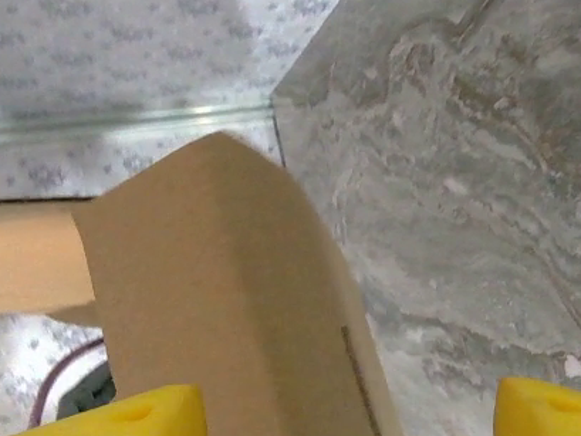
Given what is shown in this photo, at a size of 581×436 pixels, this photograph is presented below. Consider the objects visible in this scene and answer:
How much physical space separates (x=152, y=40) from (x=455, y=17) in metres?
0.364

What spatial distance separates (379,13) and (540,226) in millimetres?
286

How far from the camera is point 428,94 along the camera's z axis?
0.503 meters

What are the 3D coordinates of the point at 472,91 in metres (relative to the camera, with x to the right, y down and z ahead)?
(0.150, -0.105, 0.443)

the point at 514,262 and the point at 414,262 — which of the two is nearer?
the point at 514,262

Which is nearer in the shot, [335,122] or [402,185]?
[402,185]

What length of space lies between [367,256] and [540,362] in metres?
0.290

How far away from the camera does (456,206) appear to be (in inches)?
19.30

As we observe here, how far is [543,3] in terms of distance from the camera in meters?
0.356

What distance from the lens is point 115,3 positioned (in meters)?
0.562

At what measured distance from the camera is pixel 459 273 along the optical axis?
50.6 cm

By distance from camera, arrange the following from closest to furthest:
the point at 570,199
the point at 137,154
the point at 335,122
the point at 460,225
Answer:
1. the point at 570,199
2. the point at 460,225
3. the point at 335,122
4. the point at 137,154

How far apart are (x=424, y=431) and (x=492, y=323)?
0.213m

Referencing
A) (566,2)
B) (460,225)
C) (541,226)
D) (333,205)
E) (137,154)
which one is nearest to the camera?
(566,2)

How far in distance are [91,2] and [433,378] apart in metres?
0.515

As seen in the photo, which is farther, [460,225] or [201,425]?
[460,225]

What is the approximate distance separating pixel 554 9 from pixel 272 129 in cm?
63.7

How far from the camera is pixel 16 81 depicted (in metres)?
0.695

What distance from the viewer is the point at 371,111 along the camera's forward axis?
0.610 meters

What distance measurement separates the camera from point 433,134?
1.654ft

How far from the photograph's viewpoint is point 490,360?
0.481 metres

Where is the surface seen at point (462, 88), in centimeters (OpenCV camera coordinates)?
(14.5, -10.9, 45.4)

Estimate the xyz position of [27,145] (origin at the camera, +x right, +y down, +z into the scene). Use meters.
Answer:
(-0.379, -0.106, 0.837)
